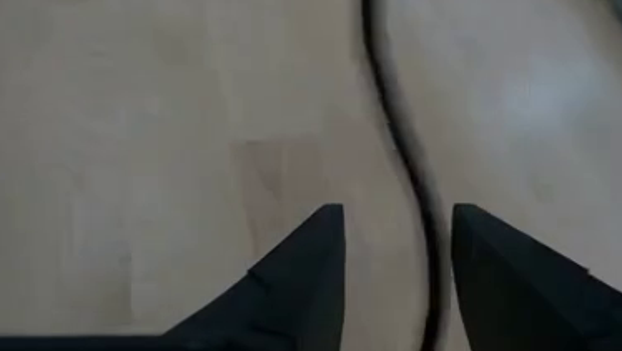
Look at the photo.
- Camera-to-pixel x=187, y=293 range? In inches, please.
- 7.4in.
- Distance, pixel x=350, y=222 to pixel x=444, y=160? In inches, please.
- 2.3in.
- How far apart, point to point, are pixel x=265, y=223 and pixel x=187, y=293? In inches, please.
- 1.5in.
